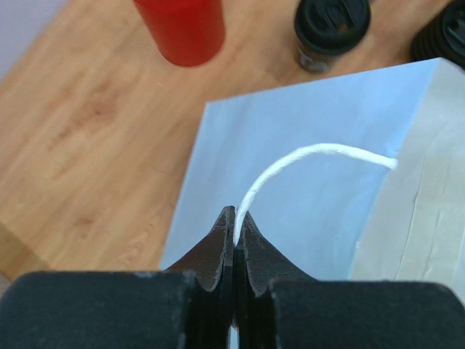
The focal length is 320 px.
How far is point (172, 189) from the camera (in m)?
0.443
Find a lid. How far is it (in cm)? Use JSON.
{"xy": [333, 21], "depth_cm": 35.3}
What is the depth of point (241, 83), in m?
0.457
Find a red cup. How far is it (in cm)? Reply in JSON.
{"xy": [184, 22], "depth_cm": 35.4}
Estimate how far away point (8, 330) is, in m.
0.029
